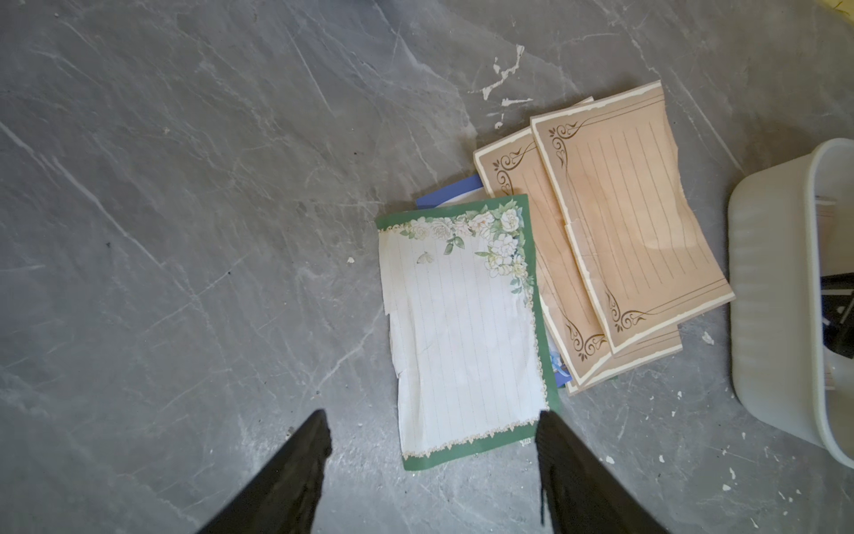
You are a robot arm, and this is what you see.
To line the gripper up with the green-bordered sheet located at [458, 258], it needs to move 2 cm right.
In the gripper's forward direction, the gap from the tips to the tan stationery paper located at [654, 279] measures 15 cm.
To be level with the green-bordered sheet, the gripper must still advance 14 cm.
Laterally, the tan stationery paper located at [654, 279] lies away from the gripper tips by 19 cm right.
